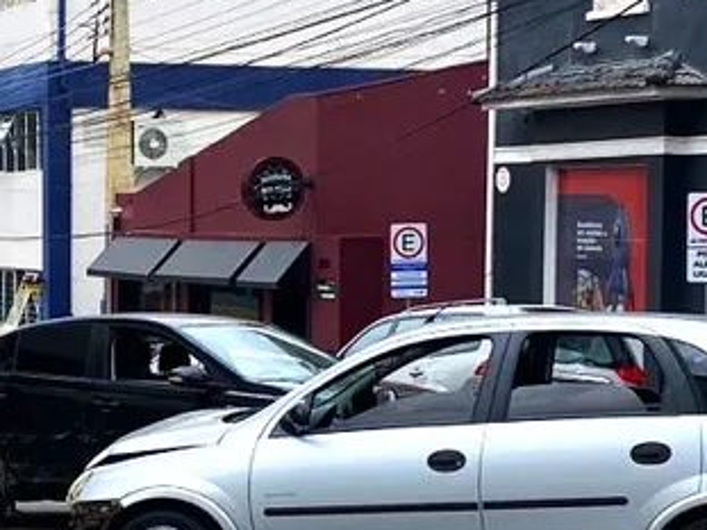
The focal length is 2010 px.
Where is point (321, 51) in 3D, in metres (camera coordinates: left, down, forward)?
(0.68, -4.55, 42.90)

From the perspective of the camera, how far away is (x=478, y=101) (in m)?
25.3

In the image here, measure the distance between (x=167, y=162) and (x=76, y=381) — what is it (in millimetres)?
25643

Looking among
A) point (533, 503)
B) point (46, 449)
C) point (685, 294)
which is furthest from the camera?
point (685, 294)

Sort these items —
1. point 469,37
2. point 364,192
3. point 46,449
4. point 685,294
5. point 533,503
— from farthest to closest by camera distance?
1. point 469,37
2. point 364,192
3. point 685,294
4. point 46,449
5. point 533,503

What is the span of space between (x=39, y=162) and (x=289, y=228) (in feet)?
32.1

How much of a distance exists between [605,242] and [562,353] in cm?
1408

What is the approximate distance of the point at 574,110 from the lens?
79.5 ft

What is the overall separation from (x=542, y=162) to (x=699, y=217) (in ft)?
20.0

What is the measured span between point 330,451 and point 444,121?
22.4 m

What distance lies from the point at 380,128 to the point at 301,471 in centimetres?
2212

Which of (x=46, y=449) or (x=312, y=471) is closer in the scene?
(x=312, y=471)

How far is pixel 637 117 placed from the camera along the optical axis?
23.2 m

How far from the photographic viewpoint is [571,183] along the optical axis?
24.8 metres

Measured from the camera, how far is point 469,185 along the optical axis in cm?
3247

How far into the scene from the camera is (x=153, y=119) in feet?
134

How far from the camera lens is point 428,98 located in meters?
32.6

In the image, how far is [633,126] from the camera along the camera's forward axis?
23.2 meters

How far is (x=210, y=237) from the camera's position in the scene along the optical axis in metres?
35.1

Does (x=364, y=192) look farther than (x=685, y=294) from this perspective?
Yes

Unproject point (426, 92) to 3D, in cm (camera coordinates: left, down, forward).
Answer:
(-117, -279, 3265)

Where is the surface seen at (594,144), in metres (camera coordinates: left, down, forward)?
(-2.83, -1.41, 23.87)

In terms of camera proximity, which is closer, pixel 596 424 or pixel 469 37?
pixel 596 424
